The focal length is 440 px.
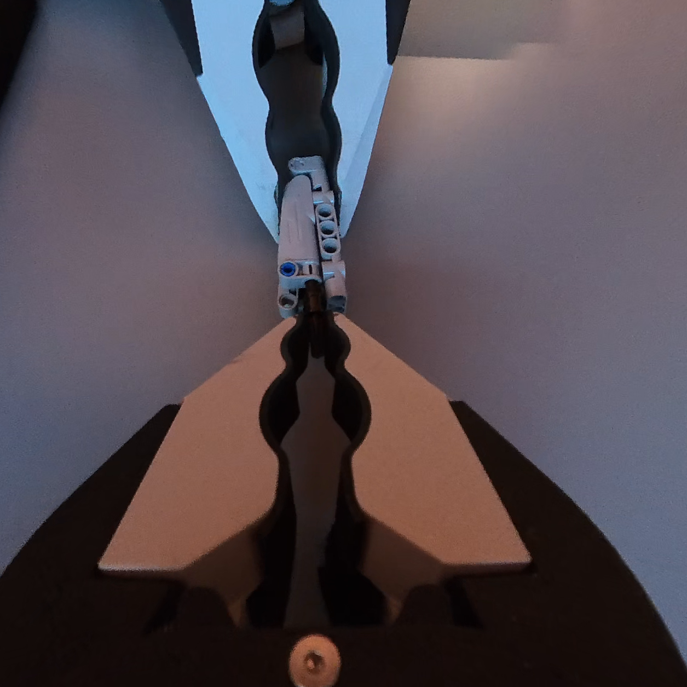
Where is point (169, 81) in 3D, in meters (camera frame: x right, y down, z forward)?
(-0.089, -0.132, 0.223)

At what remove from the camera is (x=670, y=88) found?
25.3 cm

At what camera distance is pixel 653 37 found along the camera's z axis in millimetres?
273

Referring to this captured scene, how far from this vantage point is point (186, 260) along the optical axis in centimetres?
18.0

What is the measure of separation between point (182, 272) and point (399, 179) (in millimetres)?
108

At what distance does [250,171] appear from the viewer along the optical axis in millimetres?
167

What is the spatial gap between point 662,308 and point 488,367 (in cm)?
8.3

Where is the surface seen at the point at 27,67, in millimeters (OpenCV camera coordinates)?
(-160, -139, 218)

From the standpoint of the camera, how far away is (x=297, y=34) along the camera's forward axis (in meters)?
0.220

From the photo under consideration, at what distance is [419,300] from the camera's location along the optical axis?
18.3 centimetres

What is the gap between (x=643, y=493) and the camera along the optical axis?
15.7 centimetres

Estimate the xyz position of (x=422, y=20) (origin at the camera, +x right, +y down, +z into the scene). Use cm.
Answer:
(4.4, -18.5, 26.2)

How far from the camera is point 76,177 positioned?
0.192m

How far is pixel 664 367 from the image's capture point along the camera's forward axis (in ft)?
0.589

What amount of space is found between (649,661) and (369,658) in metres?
0.035

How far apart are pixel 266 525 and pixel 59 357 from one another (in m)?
0.130

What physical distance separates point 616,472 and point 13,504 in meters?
0.204
